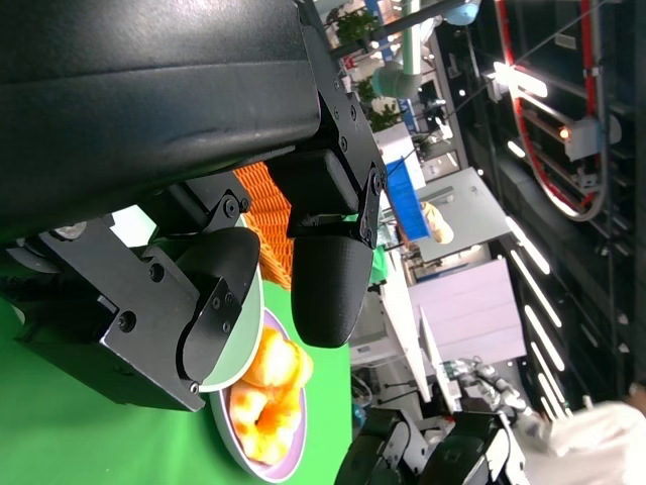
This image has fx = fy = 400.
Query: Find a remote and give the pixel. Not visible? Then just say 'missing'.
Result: missing
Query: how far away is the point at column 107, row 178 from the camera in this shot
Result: 7.0 cm
